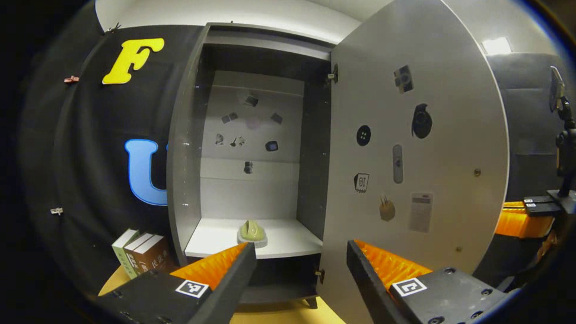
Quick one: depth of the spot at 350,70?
361 millimetres
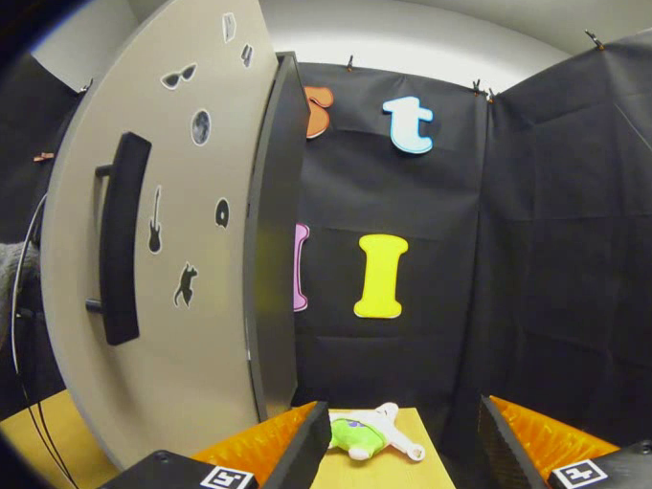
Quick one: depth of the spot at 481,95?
1017 millimetres
